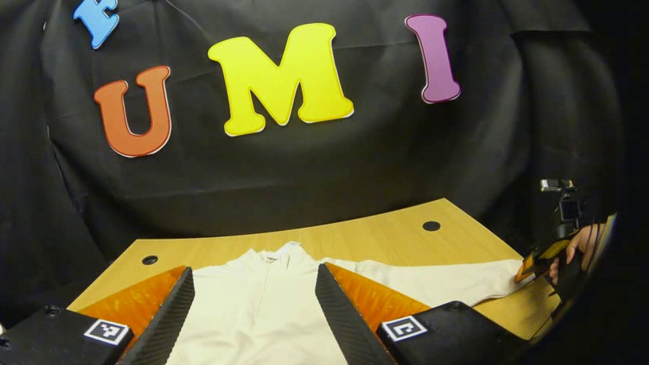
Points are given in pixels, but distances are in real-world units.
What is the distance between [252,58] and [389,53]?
370mm

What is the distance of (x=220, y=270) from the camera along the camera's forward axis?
22.59 inches

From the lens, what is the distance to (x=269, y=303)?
0.46m

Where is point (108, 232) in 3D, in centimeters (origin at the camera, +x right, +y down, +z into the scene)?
(-82.4, 25.3, 71.6)

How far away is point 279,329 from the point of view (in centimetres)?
38.2

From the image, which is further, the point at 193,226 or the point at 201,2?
the point at 193,226

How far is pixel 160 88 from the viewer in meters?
0.57

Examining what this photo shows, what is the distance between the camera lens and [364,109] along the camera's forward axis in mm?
638

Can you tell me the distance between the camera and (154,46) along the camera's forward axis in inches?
20.72

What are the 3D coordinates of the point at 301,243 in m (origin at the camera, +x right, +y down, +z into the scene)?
(-0.058, 0.196, 0.692)

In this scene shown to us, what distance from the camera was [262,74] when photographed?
0.57 metres

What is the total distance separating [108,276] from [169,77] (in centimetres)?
71.6

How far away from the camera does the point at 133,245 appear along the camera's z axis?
687 millimetres

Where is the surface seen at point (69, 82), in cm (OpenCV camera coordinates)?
(-85.9, -39.2, 47.4)

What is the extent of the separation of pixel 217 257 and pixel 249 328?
0.32 m

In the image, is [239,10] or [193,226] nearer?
[239,10]

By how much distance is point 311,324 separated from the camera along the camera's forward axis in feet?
1.27

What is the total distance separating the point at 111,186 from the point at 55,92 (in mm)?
479

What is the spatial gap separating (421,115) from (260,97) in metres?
0.45

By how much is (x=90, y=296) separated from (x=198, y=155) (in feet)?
1.90
